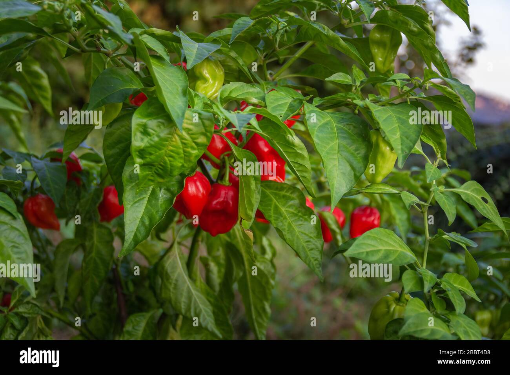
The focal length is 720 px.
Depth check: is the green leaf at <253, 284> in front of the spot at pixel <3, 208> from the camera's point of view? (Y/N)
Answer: N
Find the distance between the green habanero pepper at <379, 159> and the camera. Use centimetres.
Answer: The green habanero pepper at <379, 159> sits about 60.1 centimetres away.
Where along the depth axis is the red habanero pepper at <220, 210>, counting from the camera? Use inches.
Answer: The depth is 24.6 inches.
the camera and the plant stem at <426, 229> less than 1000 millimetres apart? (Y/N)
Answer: Y
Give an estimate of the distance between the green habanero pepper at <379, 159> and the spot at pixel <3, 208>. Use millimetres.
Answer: About 306 millimetres.
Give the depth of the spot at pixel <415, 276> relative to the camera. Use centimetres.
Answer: It's about 56.7 centimetres away.
